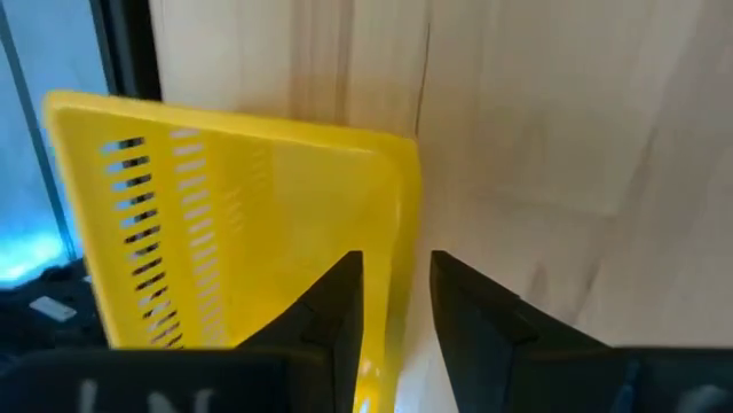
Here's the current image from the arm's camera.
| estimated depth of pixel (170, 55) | 6.5 in |
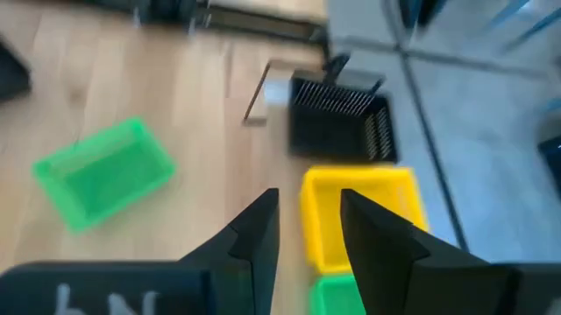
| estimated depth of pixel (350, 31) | 79.0 in |
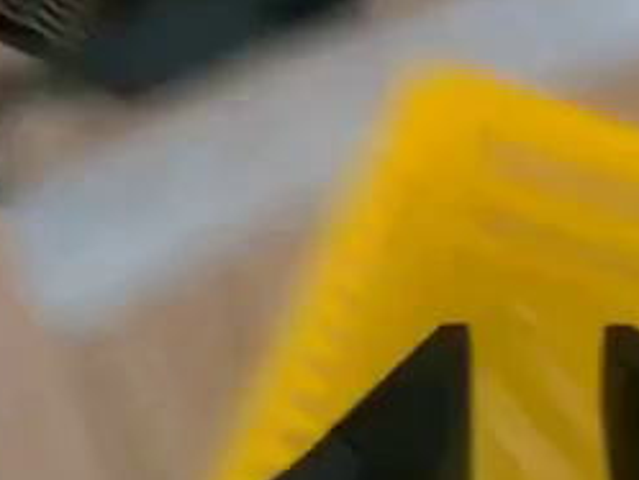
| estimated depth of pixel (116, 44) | 16.5 in |
